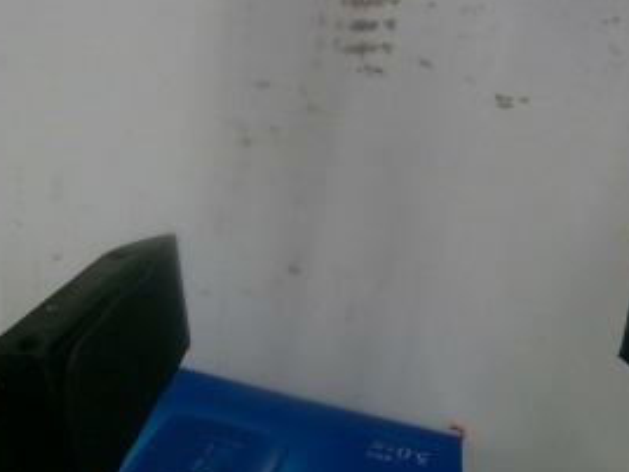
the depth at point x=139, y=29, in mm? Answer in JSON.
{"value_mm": 285}
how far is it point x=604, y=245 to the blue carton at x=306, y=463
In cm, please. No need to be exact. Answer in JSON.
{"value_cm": 19}
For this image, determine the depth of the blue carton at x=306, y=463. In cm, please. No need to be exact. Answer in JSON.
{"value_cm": 25}
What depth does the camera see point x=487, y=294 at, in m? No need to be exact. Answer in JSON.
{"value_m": 0.27}
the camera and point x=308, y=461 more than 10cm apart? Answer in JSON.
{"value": true}
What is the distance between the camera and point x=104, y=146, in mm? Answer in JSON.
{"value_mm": 306}
